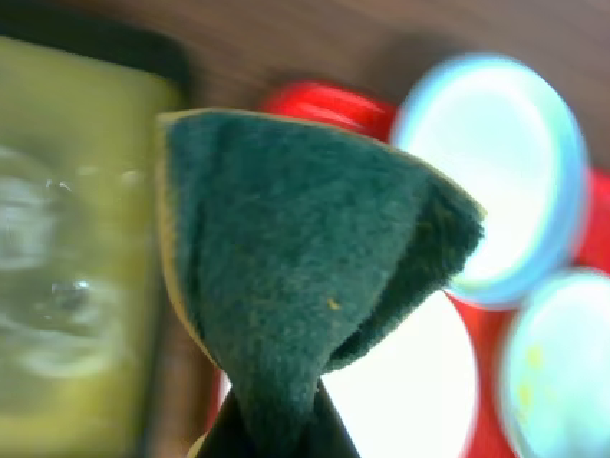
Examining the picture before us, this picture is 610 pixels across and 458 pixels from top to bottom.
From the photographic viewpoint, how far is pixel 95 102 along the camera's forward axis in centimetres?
27.8

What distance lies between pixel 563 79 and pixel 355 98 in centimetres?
23.3

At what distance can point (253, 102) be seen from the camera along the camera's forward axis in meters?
0.319

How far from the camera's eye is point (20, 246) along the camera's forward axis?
0.839ft

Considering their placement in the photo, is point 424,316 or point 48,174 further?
point 424,316

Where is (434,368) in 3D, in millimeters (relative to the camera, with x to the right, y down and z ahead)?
(97, 105, 355)

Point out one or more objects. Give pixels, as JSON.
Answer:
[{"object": "dark green sponge", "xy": [297, 256]}]

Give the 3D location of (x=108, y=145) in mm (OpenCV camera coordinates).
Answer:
(-120, -51, 279)

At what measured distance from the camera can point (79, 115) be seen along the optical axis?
10.77 inches

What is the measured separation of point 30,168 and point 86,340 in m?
0.105

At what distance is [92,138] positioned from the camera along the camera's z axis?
276 mm

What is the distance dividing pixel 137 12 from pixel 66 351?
0.703ft

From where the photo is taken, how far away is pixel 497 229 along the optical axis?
1.266 feet

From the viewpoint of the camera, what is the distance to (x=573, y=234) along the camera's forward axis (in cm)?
41.3

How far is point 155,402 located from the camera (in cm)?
27.7

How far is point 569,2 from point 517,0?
6.8cm

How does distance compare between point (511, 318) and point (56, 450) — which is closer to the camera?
point (56, 450)

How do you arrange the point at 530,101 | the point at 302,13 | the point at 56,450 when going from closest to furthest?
the point at 56,450 → the point at 302,13 → the point at 530,101
